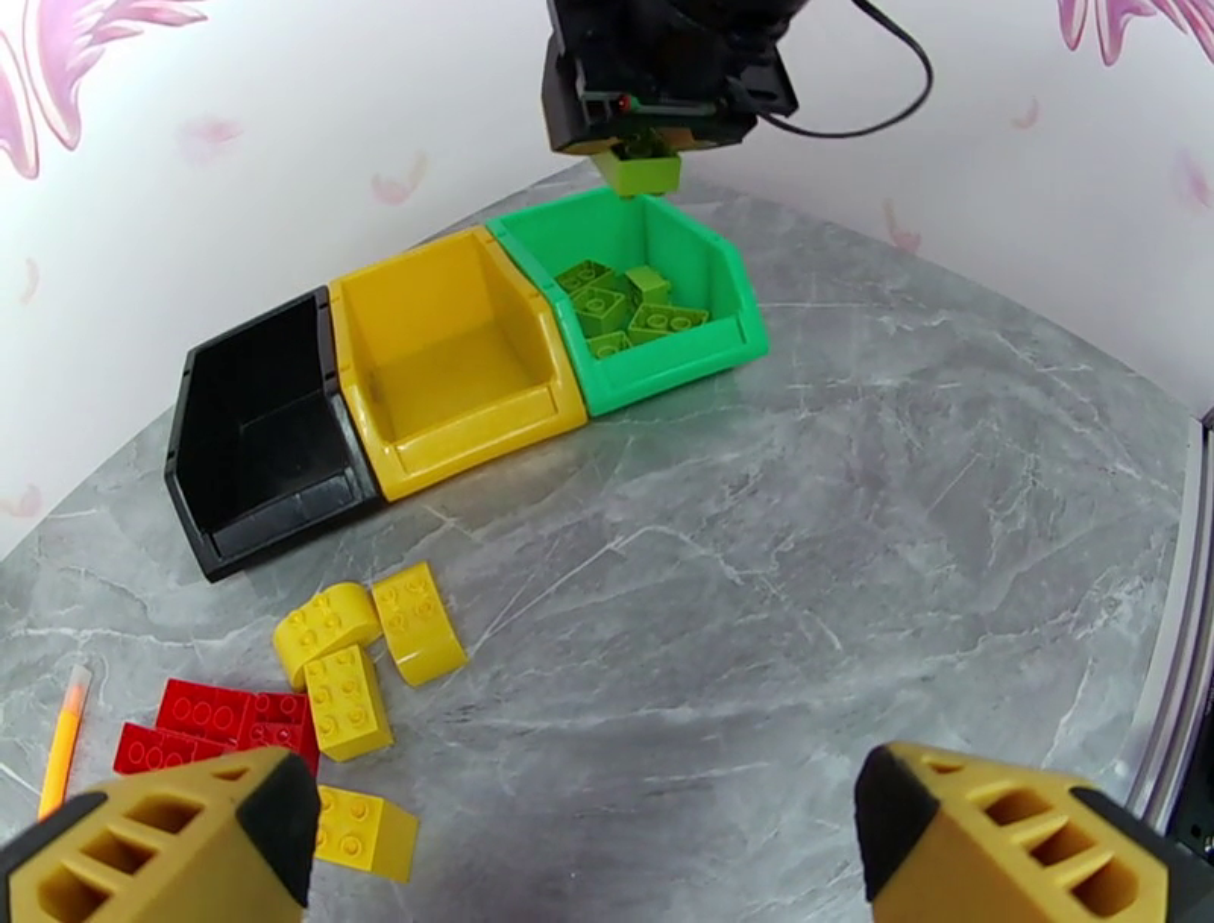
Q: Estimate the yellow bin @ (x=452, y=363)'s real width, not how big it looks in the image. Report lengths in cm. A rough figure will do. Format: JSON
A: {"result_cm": 12}
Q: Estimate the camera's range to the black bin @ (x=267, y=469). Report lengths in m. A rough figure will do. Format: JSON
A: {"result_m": 0.40}
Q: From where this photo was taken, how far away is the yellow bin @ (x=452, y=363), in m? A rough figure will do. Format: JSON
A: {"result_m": 0.45}
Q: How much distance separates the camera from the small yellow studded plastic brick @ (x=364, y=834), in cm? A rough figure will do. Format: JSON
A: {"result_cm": 20}
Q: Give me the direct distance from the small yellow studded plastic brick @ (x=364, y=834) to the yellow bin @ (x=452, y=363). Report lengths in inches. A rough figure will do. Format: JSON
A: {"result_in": 13}
